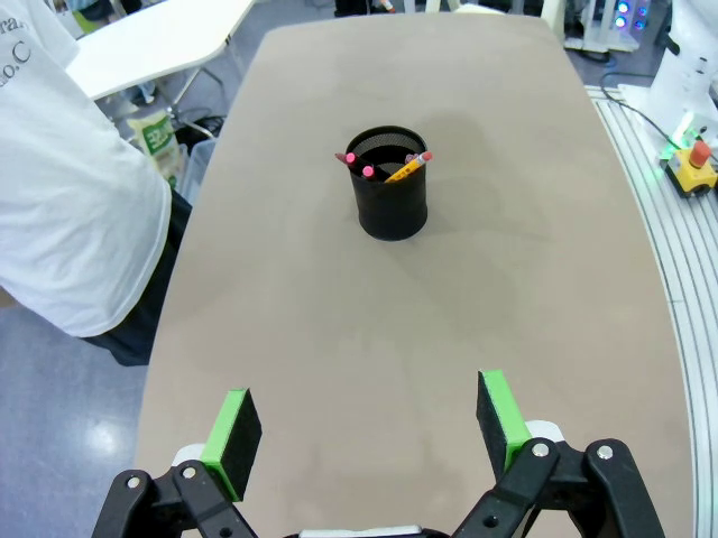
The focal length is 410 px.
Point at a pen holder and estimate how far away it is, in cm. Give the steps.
Pixel: (393, 207)
Edges: (386, 127), (388, 240)
Size in the image = sqrt((388 - 386)**2 + (240 - 127)**2) = 113 px
Real size ~ 12.6 cm
Distance from the camera = focal length * real size / size in the image = 410 * 12.6 / 113 = 45.7 cm
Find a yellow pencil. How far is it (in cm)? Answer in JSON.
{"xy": [415, 165], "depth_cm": 36.2}
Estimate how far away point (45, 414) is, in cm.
142.4
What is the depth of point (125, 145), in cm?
57.8
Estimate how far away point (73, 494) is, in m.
1.237
